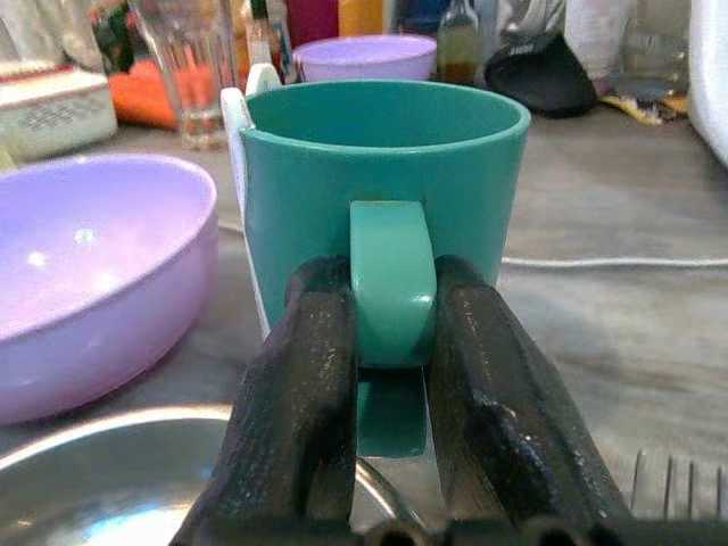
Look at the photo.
Work out how far the spot at (348, 286) is from the spot at (585, 332). Report lengths in cm. Format: JSON
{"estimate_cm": 15.4}
depth check: the spot at (221, 367) vs the spot at (464, 354), which is farther
Format: JSON
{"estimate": "spot at (221, 367)"}
Is distance camera to the spot at (348, 286) smaller than 5 cm? Format: JSON
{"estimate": false}
